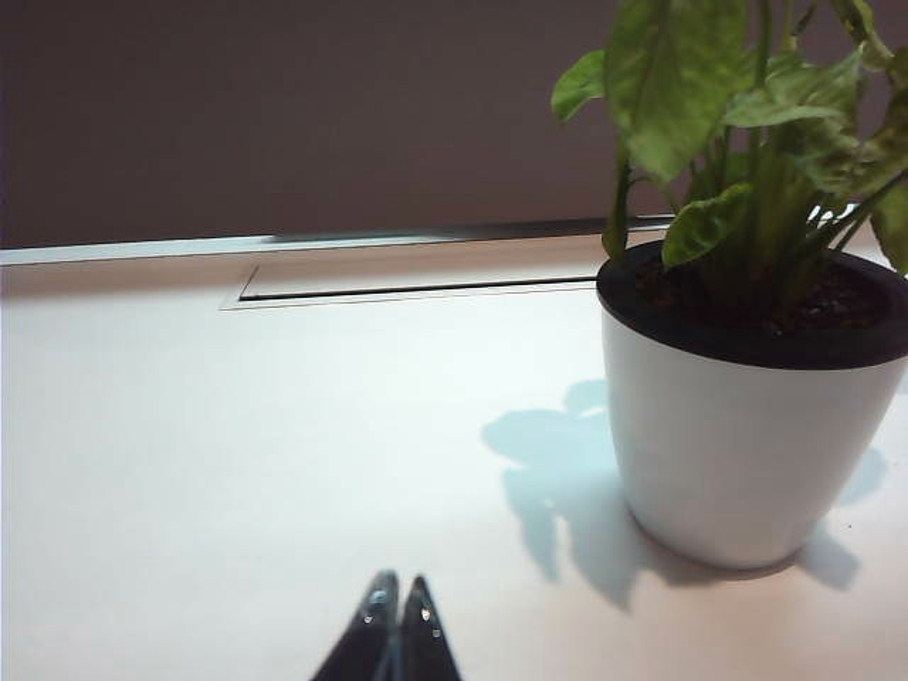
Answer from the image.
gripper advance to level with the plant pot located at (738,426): 14 cm
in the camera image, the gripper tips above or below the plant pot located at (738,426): Below
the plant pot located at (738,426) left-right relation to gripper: Right
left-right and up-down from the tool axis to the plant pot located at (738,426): Right 11 cm, then down 7 cm
